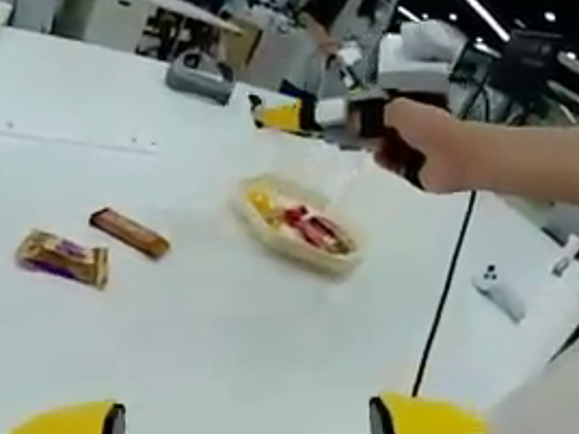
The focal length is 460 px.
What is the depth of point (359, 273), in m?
0.630
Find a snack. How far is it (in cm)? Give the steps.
Pixel: (124, 229)
Endpoints: (96, 214), (167, 252)
Size in the image = √((167 - 96)² + (252 - 214)²) = 81 px
Real size ≈ 8.4 cm
Depth = focal length × real size / size in the image = 460 × 8.4 / 81 = 47.7 cm
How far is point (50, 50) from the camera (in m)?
0.951
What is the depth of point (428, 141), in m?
0.390
